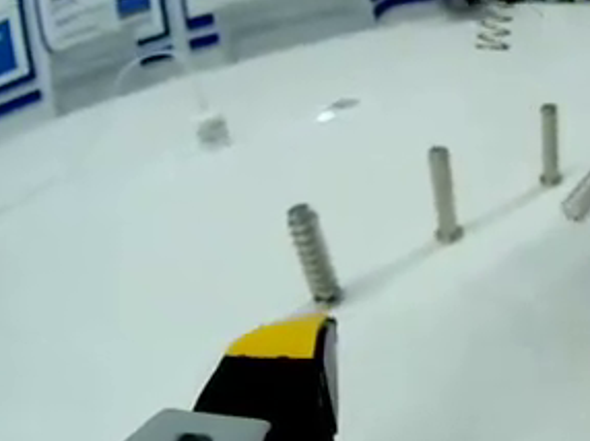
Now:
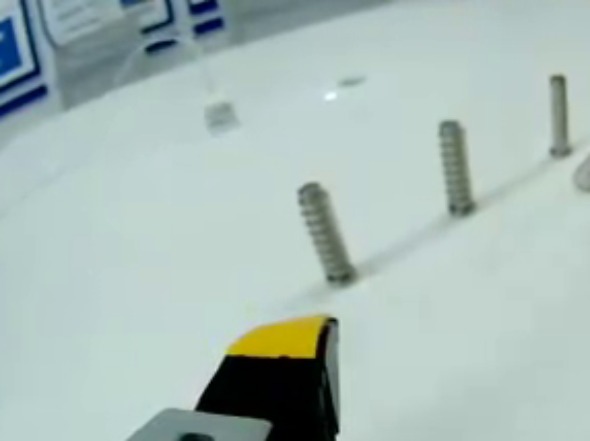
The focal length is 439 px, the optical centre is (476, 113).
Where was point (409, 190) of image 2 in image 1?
[398, 215]
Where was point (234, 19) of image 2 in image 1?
[229, 35]
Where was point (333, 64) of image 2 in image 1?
[326, 86]
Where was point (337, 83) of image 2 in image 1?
[330, 105]
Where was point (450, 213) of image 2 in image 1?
[438, 238]
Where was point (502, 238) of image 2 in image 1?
[489, 264]
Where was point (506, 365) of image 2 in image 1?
[490, 390]
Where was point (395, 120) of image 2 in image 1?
[386, 144]
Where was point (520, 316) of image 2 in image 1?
[505, 342]
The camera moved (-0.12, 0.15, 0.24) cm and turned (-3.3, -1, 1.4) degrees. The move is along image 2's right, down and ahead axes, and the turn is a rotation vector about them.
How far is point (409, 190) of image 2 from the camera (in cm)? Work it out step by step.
Match in image 1: (398, 215)
Lens distortion: small
With the camera's turn undone = (398, 215) rotated by (3.3, 1, -1.4) degrees = (409, 190)
Disparity in x = 409 - 409 = 0 px, too small to triangulate
Estimated depth ~ 28.9 cm
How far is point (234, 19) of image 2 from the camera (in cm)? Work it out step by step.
Match in image 1: (229, 35)
Lens distortion: too large to triangulate
Estimated depth ~ 93.7 cm
